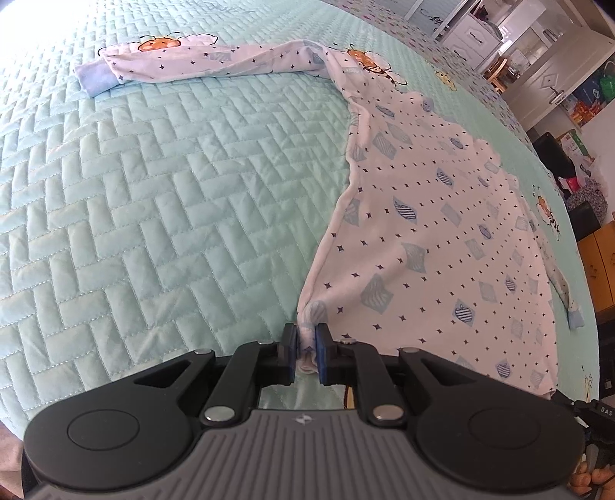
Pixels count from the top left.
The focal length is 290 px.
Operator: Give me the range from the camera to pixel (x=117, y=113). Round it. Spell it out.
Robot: Seventeen centimetres
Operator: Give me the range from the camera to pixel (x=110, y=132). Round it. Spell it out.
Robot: Sixteen centimetres
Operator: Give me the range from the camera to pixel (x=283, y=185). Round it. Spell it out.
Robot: Twenty centimetres
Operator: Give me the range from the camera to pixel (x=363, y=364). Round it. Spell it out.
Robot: Nine centimetres
